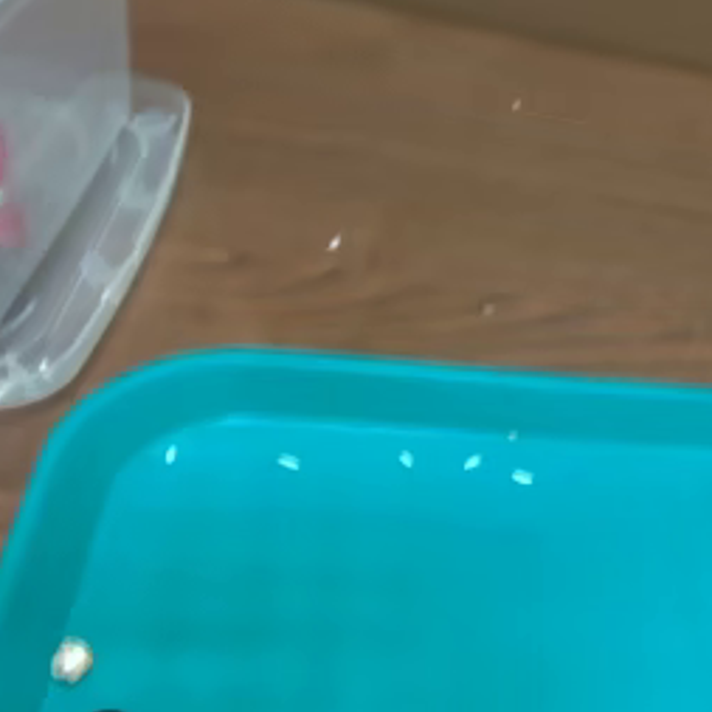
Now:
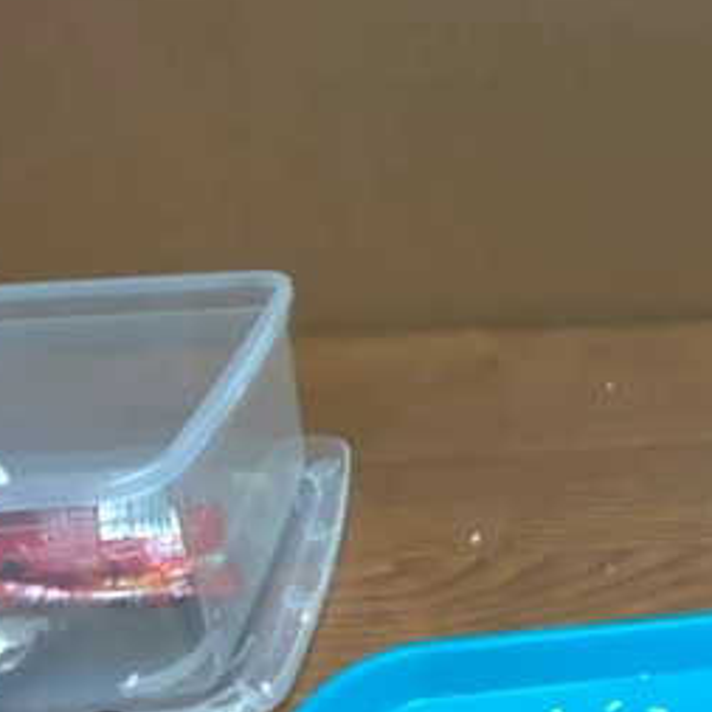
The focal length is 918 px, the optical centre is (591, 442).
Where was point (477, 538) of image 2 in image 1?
[335, 245]
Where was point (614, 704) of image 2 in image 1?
[472, 462]
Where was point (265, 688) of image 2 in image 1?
[43, 369]
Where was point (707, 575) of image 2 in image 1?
[596, 340]
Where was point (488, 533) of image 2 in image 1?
[350, 241]
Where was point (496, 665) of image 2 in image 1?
[340, 394]
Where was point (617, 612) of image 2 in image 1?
[489, 360]
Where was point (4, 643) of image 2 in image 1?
out of view
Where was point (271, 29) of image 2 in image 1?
out of view
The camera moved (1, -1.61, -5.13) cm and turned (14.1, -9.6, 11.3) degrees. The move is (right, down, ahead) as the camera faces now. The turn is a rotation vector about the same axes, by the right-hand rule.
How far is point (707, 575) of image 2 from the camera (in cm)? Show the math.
Same point in image 1: (596, 340)
Lens distortion: small
Without the rotation = (596, 340) rotated by (-14.1, 9.6, -11.3) degrees = (753, 552)
Parallax in x = 753 - 707 = 46 px
Pixels from centre = 753 - 591 = 162 px
Depth = (focal length * move right - pixels from centre * move ahead) / parallax = (918 * 1 - 162 * (-5.13)) / 46 = (918 - (-831.06)) / 46 = 1749.06 / 46 = 38.0 cm
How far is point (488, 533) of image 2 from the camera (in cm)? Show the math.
Same point in image 1: (350, 241)
Lens distortion: small
Without the rotation = (350, 241) rotated by (-14.1, 9.6, -11.3) degrees = (500, 505)
Parallax in y = 505 - 533 = -28 px
Pixels from centre = 505 - 442 = 63 px
Depth = (focal length * move down - pixels from centre * move ahead) / parallax = (918 * (-1.61) - 63 * (-5.13)) / (-28) = (-1477.98 - (-323.19)) / (-28) = -1154.79 / (-28) = 41.2 cm
